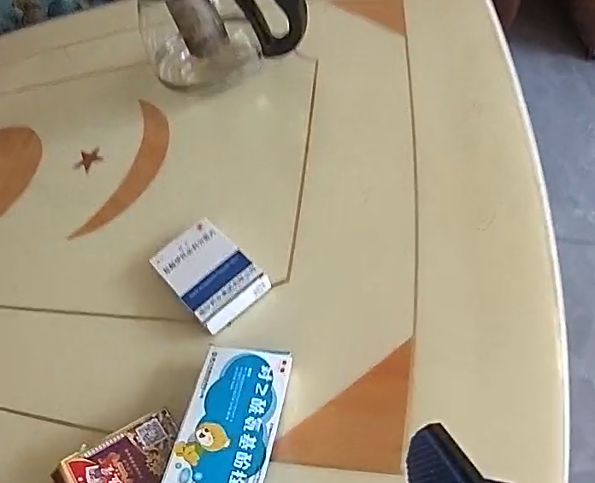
In this photo, does pixel (82, 87) lie less than 32 cm from the point the shot was taken from? Format: JSON
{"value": false}
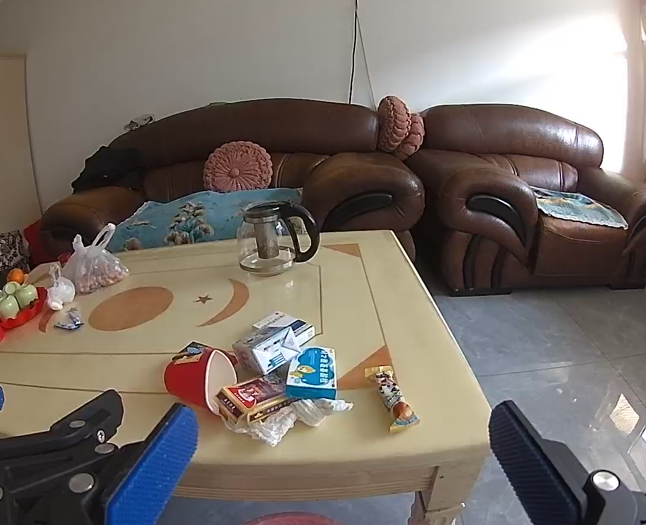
In this photo, does pixel (378, 87) lie less than 300 cm from the point the shot was taken from? Format: JSON
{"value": true}
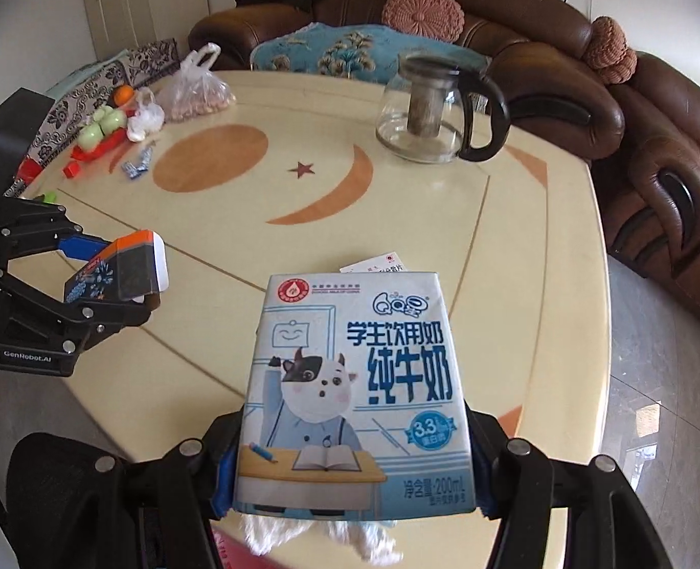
In this photo, does pixel (365, 550) lie less than 30 cm from the point the shot was taken from? Format: JSON
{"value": true}
